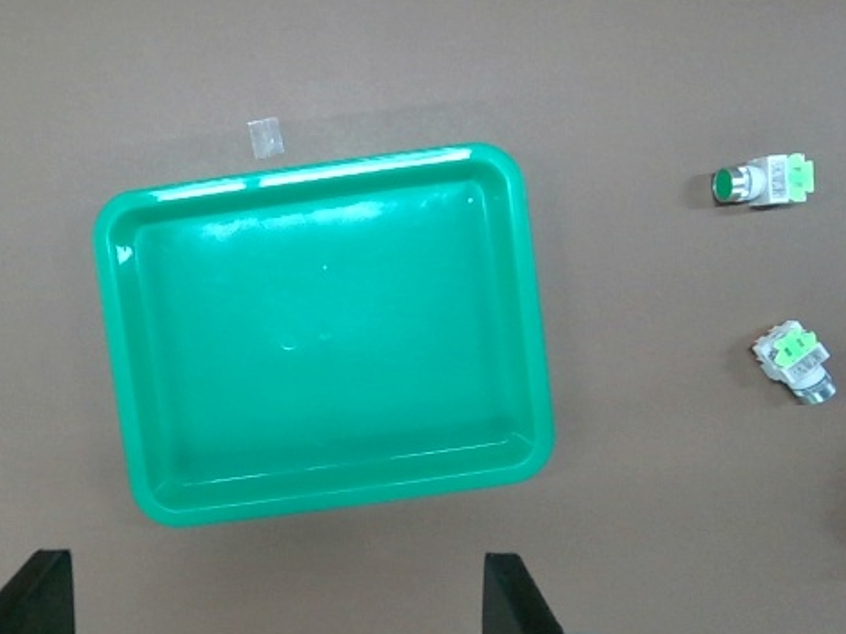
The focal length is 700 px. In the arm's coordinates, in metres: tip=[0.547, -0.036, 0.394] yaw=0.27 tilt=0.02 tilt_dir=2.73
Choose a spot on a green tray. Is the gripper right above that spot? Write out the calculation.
Green tray: at (324, 328)
Spot straight below the gripper: (322, 344)
Error right in the picture ≈ 0.003 m
Error up in the picture ≈ 0.013 m
Picture right, in the arm's axes = (cos(yaw), sin(yaw)) = (cos(0.27), sin(0.27)) = (0.964, 0.267)
Picture up, in the arm's axes = (-sin(yaw), cos(yaw)) = (-0.267, 0.964)
Move = error right × picture right + error up × picture up = 0.003 × (0.964, 0.267) + 0.013 × (-0.267, 0.964) = (-0.001, 0.013) m
Target = tip + move = (0.547, -0.036) + (-0.001, 0.013) = (0.546, -0.023) m
Length of the move = √((-0.001)² + 0.013²) = 0.013 m
Lined up (within 0.02 m)? 0.013 < 0.02, so yes
